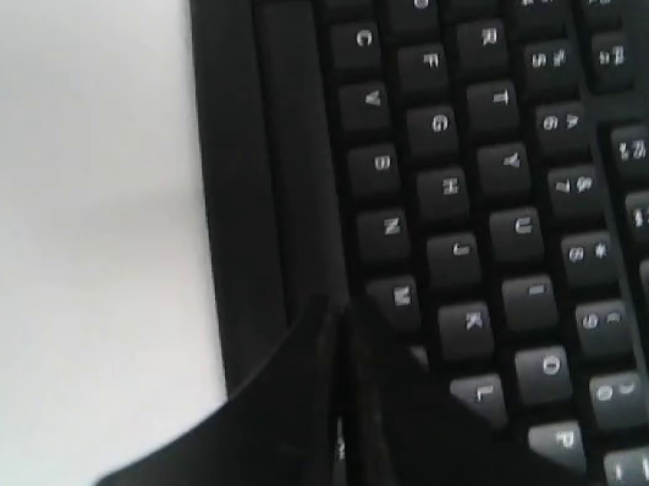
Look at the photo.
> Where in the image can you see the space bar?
(296, 154)
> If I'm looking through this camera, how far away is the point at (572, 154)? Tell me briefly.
17.4 centimeters or so.
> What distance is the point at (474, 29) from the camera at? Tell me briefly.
17.7 centimeters from the camera.
